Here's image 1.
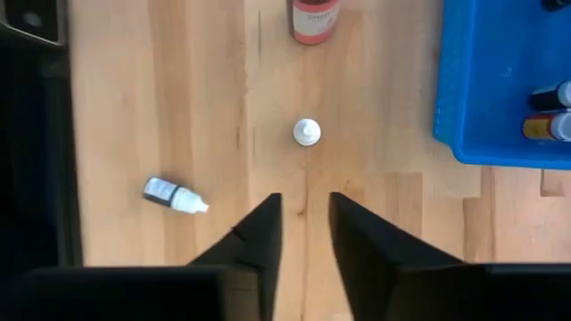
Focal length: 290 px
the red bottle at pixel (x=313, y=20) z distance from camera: 17.5 cm
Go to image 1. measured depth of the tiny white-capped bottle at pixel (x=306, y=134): 22.3 cm
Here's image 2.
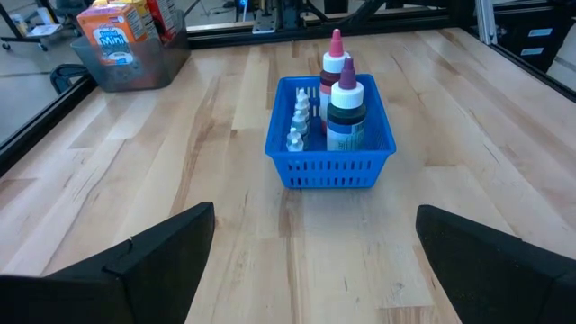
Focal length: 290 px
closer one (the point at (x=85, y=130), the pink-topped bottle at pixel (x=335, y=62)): the pink-topped bottle at pixel (x=335, y=62)
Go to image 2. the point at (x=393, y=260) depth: 23.1 cm
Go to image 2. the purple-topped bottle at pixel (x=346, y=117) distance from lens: 25.1 cm
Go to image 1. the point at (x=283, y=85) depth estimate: 22.3 cm
